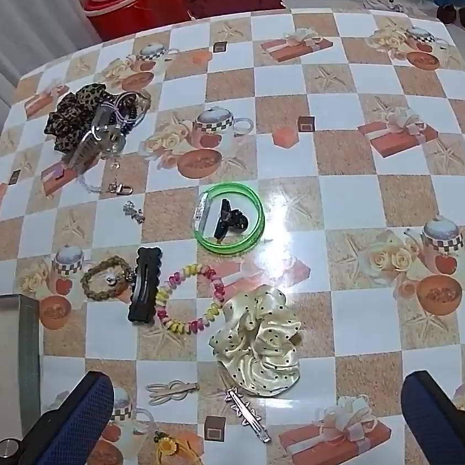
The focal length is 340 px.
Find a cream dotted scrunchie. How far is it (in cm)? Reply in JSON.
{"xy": [260, 341], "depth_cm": 28.6}
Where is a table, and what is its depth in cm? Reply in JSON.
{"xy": [376, 188], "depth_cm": 34.7}
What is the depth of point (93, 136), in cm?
37.9
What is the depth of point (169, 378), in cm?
32.2
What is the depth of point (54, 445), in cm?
7.2
